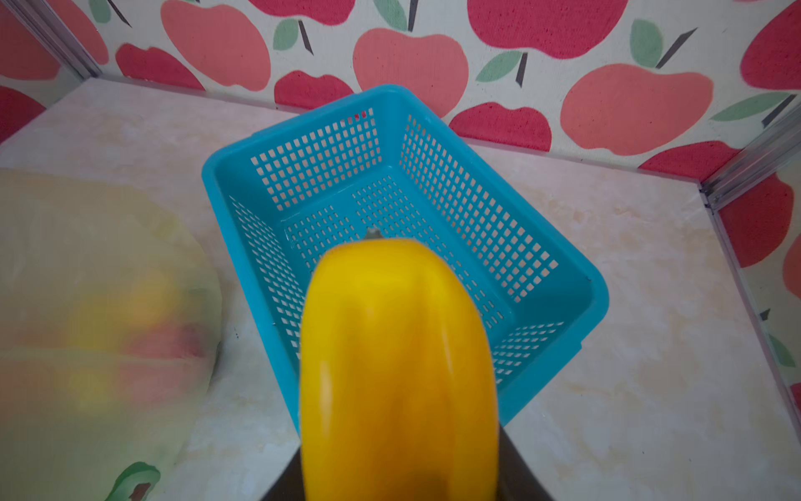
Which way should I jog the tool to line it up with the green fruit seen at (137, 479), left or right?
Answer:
With the gripper as reference, the green fruit seen at (137, 479) sits to the left.
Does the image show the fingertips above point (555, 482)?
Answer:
Yes.
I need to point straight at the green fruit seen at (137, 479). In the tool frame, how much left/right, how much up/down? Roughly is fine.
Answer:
The sideways and vertical offset from the gripper's axis to the green fruit seen at (137, 479) is 19 cm to the left and 15 cm down.
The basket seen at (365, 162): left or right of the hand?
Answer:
To bring the tool in line with the basket seen at (365, 162), nudge it left.
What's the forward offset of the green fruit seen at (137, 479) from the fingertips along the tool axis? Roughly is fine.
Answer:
Moving straight along its axis, the tool tip reaches the level of the green fruit seen at (137, 479) after 5 cm.
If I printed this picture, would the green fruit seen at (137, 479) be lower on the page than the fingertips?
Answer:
Yes.
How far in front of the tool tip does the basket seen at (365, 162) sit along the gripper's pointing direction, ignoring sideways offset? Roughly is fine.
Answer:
Looking down the gripper's axis, the fingertips are behind the basket seen at (365, 162) by 36 cm.
